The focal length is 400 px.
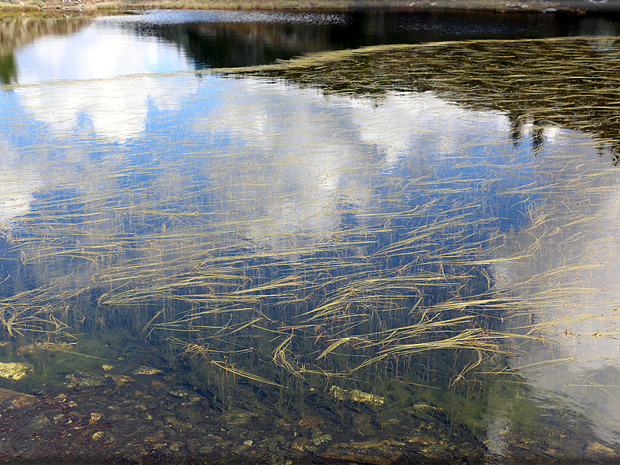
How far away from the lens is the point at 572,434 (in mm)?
2043

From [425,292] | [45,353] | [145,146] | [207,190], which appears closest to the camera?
[45,353]

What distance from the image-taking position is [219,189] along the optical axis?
16.0ft

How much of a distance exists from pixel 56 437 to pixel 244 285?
1.51m

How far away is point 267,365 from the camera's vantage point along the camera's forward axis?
2.48 metres

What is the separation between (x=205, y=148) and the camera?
242 inches

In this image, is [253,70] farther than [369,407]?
Yes

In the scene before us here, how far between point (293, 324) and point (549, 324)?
1773 millimetres

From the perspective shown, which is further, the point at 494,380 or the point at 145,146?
the point at 145,146

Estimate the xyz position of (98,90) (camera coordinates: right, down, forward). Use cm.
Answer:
(-505, -338, 972)

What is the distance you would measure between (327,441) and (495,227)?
285 centimetres

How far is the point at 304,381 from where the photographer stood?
2.36m

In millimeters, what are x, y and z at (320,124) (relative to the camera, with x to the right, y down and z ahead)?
(195, -1905, 7111)

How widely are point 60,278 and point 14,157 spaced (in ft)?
11.9

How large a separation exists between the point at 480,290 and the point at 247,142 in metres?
4.43

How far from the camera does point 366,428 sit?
2.10m

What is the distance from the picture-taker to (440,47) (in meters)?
15.7

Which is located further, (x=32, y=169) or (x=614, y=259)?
(x=32, y=169)

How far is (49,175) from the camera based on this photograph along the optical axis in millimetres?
5261

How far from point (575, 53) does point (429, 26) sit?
11.5 m

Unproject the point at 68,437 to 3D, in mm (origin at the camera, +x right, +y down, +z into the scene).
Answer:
(-1225, 1038, 2065)

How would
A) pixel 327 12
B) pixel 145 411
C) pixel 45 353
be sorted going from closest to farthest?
1. pixel 145 411
2. pixel 45 353
3. pixel 327 12

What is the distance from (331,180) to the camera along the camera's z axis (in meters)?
5.06
